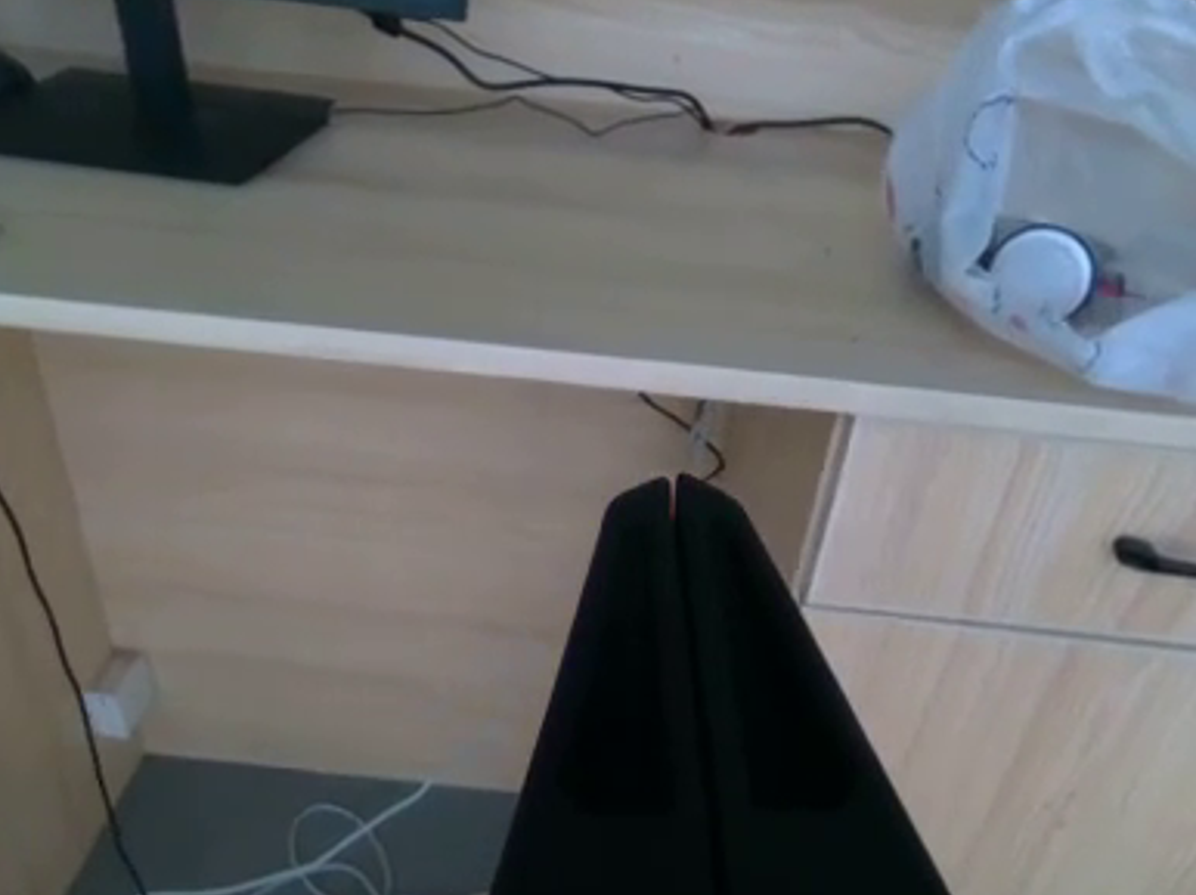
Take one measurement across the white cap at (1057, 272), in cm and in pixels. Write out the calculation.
Physical span ≈ 5.8 cm
Edge pixels: (990, 264), (1094, 277)
Span in the image = √((1094 - 990)² + (277 - 264)²) = 105 px
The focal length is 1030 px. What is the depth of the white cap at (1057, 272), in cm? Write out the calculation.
Distance from the camera = focal length · physical span / span in the image = 1030 · 5.8 / 105 = 56.9 cm
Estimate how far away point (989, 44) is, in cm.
61.3
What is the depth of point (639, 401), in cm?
106.8
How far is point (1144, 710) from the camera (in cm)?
66.1
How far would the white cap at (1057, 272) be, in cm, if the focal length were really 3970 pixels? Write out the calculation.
Distance from the camera = focal length · physical span / span in the image = 3970 · 5.8 / 105 = 219.3 cm
